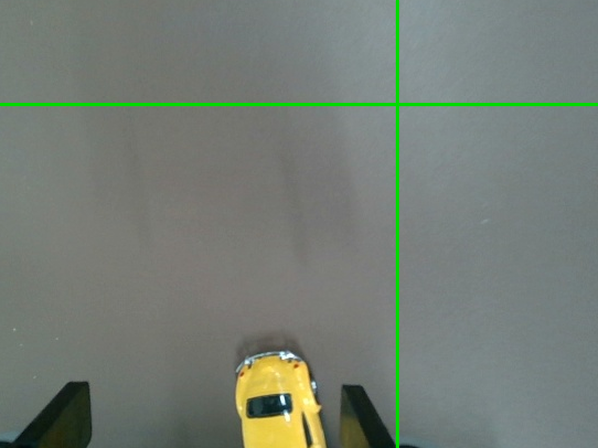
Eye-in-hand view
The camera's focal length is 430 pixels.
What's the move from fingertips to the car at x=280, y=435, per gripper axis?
In the tool frame, the car at x=280, y=435 is offset from the fingertips by 28 mm right, 47 mm down and 49 mm forward.
